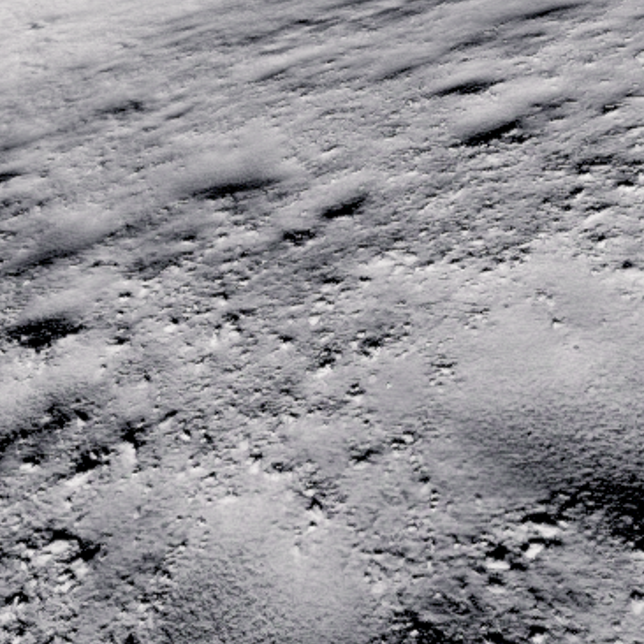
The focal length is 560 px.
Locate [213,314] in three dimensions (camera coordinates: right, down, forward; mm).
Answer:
(-692, -76, 3699)

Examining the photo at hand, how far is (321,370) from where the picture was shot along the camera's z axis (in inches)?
119

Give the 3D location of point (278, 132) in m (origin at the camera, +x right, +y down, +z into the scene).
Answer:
(-0.45, -1.99, 5.66)

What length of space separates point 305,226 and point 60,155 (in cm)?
469

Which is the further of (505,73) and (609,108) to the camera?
(505,73)

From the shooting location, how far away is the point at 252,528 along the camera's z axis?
8.19 feet

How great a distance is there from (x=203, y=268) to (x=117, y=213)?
68.7 inches

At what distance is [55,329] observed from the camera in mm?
4113

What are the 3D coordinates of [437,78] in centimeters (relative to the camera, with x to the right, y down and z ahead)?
(118, -251, 542)

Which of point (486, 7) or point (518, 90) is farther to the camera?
point (486, 7)

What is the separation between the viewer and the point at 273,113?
6.14 metres

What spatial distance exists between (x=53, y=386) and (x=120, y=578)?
60.4 inches

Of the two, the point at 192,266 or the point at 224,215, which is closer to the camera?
the point at 192,266

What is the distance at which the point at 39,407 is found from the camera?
354 centimetres

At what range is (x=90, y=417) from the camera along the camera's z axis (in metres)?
3.33

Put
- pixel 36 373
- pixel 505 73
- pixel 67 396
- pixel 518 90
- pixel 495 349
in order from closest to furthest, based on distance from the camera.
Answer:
pixel 495 349 < pixel 67 396 < pixel 36 373 < pixel 518 90 < pixel 505 73

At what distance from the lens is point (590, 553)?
2.00 m

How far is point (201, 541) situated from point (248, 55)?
7670 millimetres

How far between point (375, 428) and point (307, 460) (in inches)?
13.3

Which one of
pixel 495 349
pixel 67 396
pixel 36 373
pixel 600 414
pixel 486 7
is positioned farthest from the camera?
pixel 486 7

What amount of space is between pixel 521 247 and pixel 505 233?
0.18m

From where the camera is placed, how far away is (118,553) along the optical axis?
262 cm

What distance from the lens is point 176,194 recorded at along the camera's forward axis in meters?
5.31
